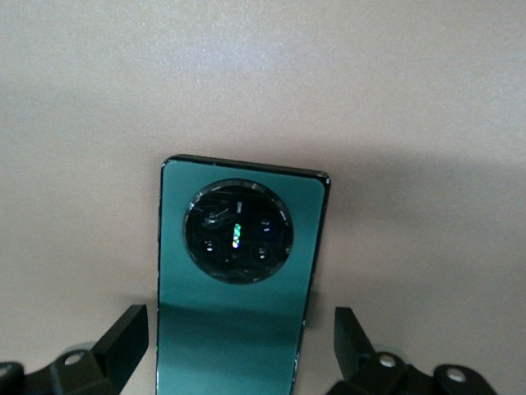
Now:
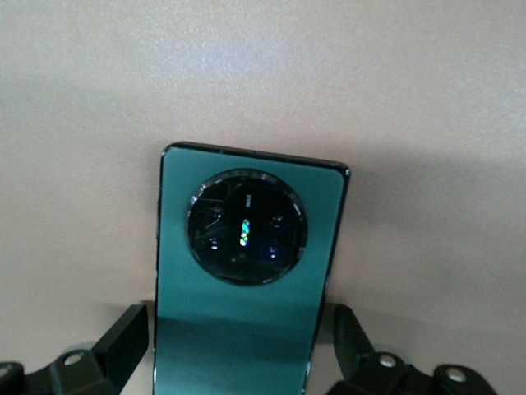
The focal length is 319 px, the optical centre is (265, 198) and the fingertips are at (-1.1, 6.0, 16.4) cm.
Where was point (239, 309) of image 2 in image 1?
[232, 304]
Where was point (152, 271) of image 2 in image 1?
[155, 270]
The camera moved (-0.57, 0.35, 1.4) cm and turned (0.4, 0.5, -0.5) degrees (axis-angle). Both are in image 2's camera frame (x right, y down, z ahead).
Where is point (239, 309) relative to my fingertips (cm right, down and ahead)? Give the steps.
Same point in image 1: (232, 304)
Lens distortion: small, but the shift is too small to rely on once the turn is undone
Depth by eye ~ 13.2 cm
Right of the camera = (x - centre x) * depth / focal length = (239 - 265) * 13.2 / 319 = -1.1 cm
Down from the camera = (y - centre y) * depth / focal length = (309 - 198) * 13.2 / 319 = 4.6 cm
From the fingertips = (right, down, depth) - fingertips = (-1.1, 4.6, 13.2) - (-1.1, 6.0, 16.4) = (0.0, -1.4, -3.2) cm
If I closed now, would that point be between the fingertips? maybe
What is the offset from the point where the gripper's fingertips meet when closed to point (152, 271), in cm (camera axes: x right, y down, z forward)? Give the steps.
Same point in image 1: (155, 270)
Lens distortion: small
With the camera's turn undone = (155, 270) rotated by (-0.4, -0.5, 0.5) degrees = (151, 272)
Shift in x = 151 - 152 = -1 px, too small to triangulate
Depth by eye ~ 14.4 cm
Right of the camera = (x - centre x) * depth / focal length = (152 - 265) * 14.4 / 319 = -5.1 cm
Down from the camera = (y - centre y) * depth / focal length = (271 - 198) * 14.4 / 319 = 3.3 cm
From the fingertips = (right, down, depth) - fingertips = (-5.1, 3.3, 14.4) - (-1.1, 6.0, 16.4) = (-4.0, -2.7, -2.0) cm
If I closed now, would that point be between the fingertips? no
